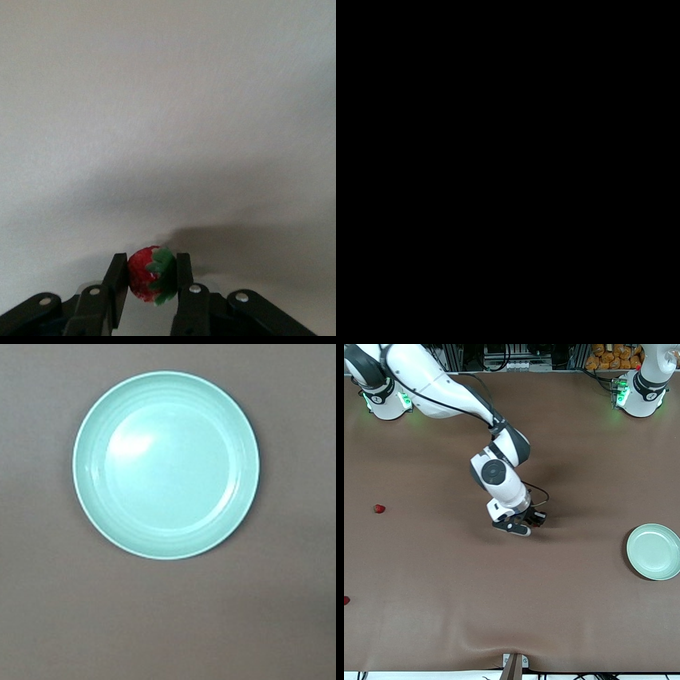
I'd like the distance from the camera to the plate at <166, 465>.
22.5 inches.
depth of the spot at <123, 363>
Roughly 22.4 inches from the viewpoint.
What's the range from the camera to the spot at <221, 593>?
It's about 23.1 inches away.
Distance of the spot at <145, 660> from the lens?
Depth: 23.6 inches.
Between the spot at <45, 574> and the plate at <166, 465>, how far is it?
Estimated: 7.4 inches.
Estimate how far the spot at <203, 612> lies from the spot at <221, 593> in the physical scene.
About 1.2 inches, straight-line.
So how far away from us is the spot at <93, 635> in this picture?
I'd say 23.6 inches.
